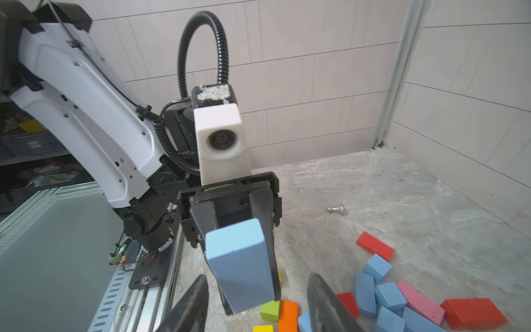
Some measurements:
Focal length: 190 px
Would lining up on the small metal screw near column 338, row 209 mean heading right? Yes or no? yes
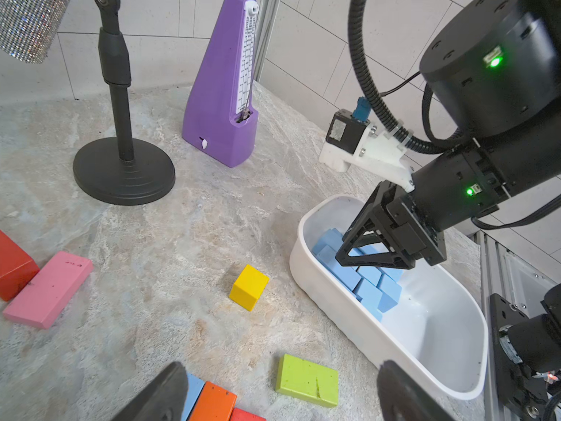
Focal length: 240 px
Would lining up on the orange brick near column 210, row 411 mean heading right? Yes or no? no
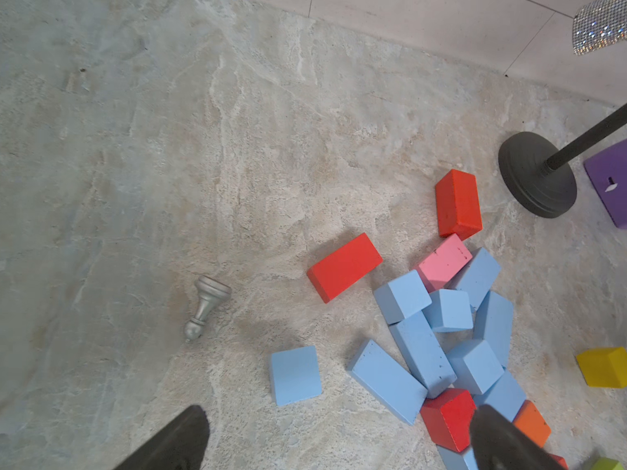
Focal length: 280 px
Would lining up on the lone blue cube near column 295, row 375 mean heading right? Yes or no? no
